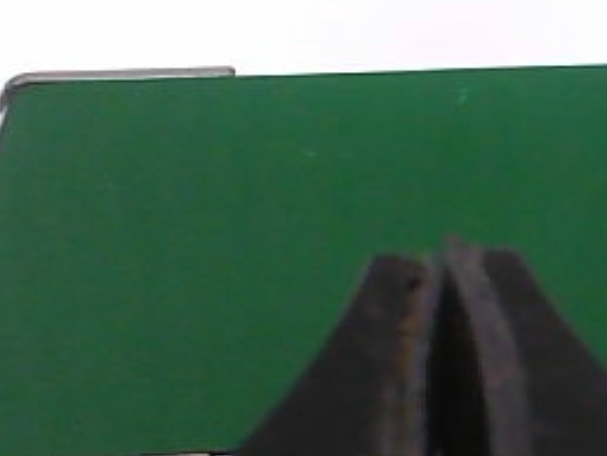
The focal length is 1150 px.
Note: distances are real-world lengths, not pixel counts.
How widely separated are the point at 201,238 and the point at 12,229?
56 millimetres

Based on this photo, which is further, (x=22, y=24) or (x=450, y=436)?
(x=22, y=24)

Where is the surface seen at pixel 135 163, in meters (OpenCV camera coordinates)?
(-0.054, -0.021, 0.380)

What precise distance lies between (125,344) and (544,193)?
135mm

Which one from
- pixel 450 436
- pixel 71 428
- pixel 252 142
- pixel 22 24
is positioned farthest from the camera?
pixel 22 24

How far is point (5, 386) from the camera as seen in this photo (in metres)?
0.325

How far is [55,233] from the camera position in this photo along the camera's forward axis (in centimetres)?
36.1

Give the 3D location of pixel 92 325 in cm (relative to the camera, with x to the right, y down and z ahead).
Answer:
(-5.8, 2.6, 33.7)

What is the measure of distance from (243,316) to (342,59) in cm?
21.2

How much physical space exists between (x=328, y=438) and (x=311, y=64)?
0.446m

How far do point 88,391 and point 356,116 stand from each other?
129 millimetres

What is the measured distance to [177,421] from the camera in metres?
0.314

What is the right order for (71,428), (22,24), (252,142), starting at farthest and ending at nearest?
(22,24), (252,142), (71,428)

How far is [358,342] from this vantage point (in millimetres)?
98

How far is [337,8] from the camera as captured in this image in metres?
0.547

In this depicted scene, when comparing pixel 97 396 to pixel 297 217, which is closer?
pixel 97 396

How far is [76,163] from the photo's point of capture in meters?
0.381

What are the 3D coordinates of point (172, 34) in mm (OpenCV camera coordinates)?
(-60, -89, 535)

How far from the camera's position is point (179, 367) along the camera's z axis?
12.84 inches

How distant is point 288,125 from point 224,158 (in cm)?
2.5

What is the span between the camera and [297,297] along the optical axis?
34.1 centimetres

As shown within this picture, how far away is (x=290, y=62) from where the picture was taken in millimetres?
521
